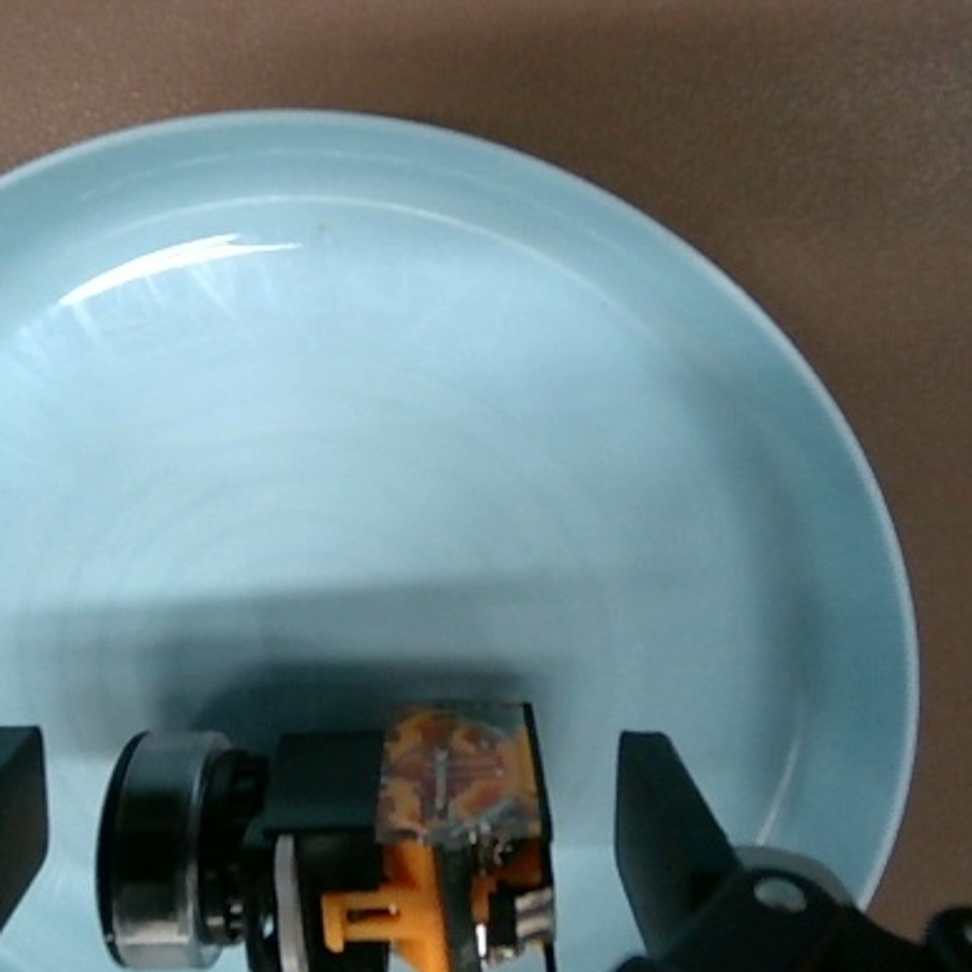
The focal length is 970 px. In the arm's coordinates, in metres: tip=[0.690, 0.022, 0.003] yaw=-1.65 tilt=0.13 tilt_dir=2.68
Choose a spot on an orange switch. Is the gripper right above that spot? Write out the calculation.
Orange switch: pixel (417, 855)
Spot straight below the gripper: (330, 783)
Gap right in the image ~ 0.016 m
Gap up in the image ~ 0.006 m, ignoring height (the point only appears below the landing spot because of the viewpoint)
Image right, in the arm's axes = (cos(yaw), sin(yaw)) = (cos(-1.65), sin(-1.65)) = (-0.079, -0.997)
Image up, in the arm's axes = (-sin(yaw), cos(yaw)) = (0.997, -0.079)
Move = gap right * image right + gap up * image up = 0.016 * (-0.079, -0.997) + 0.006 * (0.997, -0.079) = (0.005, -0.016) m
New position = tip + move = (0.690, 0.022) + (0.005, -0.016) = (0.695, 0.006) m
Distance to move = sqrt(0.005**2 + (-0.016)**2) = 0.017 m
Lined up (within 0.02 m)? 0.017 < 0.02, so yes
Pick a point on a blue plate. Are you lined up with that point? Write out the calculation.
Blue plate: pixel (309, 356)
Spot straight below the gripper: (330, 783)
Gap right in the image ~ -0.001 m
Gap up in the image ~ 0.073 m
Image right, in the arm's axes = (cos(yaw), sin(yaw)) = (cos(-1.65), sin(-1.65)) = (-0.079, -0.997)
Image up, in the arm's axes = (-sin(yaw), cos(yaw)) = (0.997, -0.079)
Move = gap right * image right + gap up * image up = -0.001 * (-0.079, -0.997) + 0.073 * (0.997, -0.079) = (0.073, -0.005) m
New position = tip + move = (0.690, 0.022) + (0.073, -0.005) = (0.763, 0.017) m
Distance to move = sqrt(0.073**2 + (-0.005)**2) = 0.073 m
Lined up (within 0.02 m)? 0.073 >= 0.02, so no
